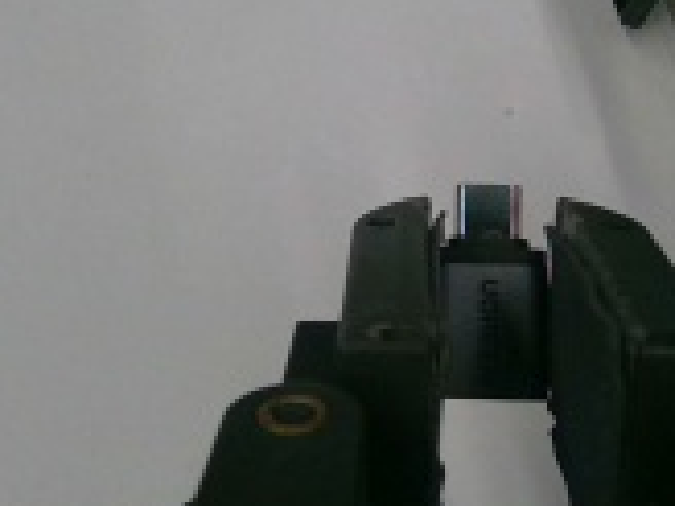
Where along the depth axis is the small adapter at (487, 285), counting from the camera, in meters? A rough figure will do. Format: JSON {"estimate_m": 0.10}
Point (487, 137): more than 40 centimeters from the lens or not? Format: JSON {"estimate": false}
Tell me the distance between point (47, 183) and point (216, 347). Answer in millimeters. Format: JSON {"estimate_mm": 46}
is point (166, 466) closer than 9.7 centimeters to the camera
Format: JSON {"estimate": false}
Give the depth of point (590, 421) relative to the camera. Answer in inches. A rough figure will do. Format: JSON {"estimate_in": 3}
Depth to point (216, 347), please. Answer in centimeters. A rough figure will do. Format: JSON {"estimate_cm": 16}
